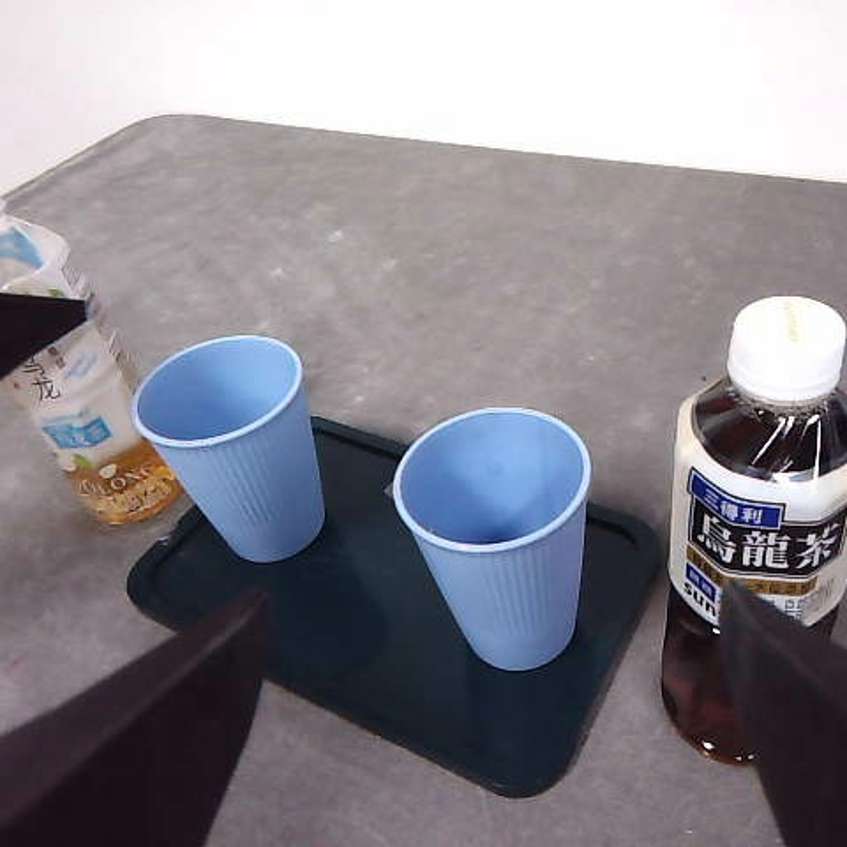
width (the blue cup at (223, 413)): 2.9 inches.
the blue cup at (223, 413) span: 4.7 inches.
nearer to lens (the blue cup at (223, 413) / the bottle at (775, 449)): The bottle.
